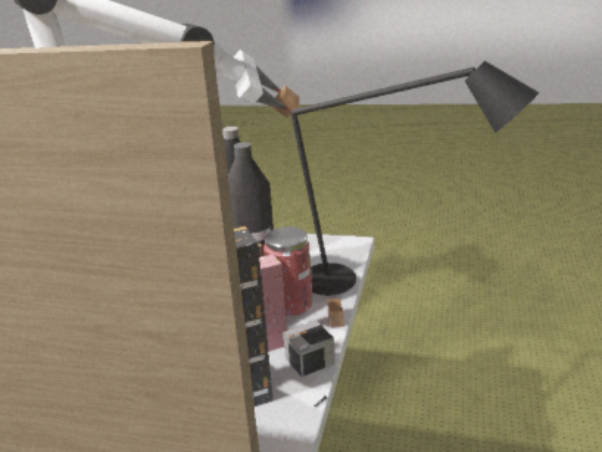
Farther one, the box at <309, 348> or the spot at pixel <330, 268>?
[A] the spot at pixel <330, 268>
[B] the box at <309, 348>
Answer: A
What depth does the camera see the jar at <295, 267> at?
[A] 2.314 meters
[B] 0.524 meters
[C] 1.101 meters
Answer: C
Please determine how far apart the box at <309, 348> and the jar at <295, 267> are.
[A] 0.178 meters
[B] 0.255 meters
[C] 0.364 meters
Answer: A
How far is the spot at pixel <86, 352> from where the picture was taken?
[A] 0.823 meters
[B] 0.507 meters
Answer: B
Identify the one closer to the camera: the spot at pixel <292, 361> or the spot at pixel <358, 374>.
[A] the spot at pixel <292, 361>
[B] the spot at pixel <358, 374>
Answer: A
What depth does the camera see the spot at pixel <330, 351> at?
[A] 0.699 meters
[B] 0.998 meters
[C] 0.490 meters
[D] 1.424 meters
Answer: B
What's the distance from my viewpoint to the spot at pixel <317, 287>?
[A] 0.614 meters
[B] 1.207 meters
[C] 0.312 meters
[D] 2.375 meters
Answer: B
